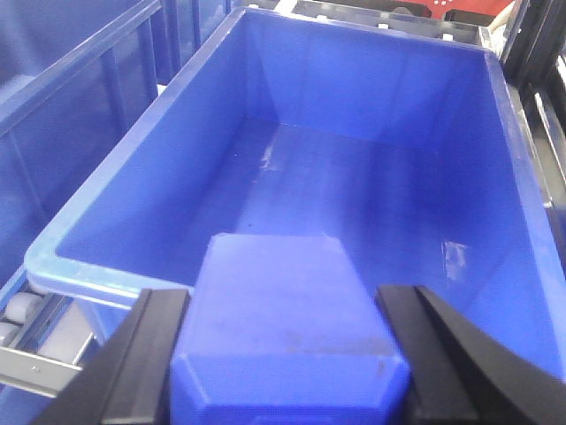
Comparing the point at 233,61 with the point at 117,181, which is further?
the point at 233,61

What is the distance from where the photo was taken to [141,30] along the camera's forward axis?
601mm

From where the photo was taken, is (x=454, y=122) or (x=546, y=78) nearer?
(x=454, y=122)

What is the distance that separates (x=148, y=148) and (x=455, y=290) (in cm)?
34.3

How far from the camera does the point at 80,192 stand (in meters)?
0.332

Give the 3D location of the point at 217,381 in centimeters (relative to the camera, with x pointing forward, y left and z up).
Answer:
(6.9, 1.0, -2.9)

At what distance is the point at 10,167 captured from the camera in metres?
0.417

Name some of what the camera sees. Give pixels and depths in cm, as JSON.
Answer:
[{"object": "empty blue bin", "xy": [116, 213], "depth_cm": 35.9}]

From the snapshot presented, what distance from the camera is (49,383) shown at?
0.396 meters

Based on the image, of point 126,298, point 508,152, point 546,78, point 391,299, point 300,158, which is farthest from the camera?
point 546,78

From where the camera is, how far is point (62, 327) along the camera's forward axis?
416mm

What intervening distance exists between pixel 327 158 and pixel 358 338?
22.64 inches

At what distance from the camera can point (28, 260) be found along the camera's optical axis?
281 millimetres

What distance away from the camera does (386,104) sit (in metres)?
0.647

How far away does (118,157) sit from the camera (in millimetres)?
363

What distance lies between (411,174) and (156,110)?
380 millimetres

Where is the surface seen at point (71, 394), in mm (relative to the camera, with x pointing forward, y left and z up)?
(71, 34, -32)

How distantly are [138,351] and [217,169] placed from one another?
1.723ft
